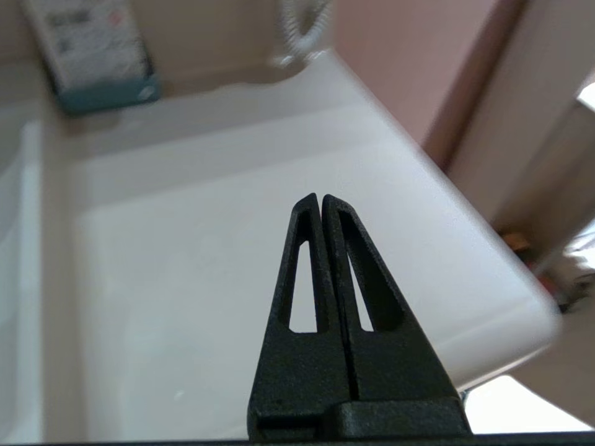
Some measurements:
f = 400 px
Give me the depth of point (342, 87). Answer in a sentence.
Judging by eye, point (342, 87) is 0.544 m from the camera.
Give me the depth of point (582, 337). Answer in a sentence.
Judging by eye, point (582, 337) is 1.227 m from the camera.
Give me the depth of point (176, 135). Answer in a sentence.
Judging by eye, point (176, 135) is 0.469 m from the camera.
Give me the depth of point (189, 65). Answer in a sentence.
Judging by eye, point (189, 65) is 0.530 m from the camera.
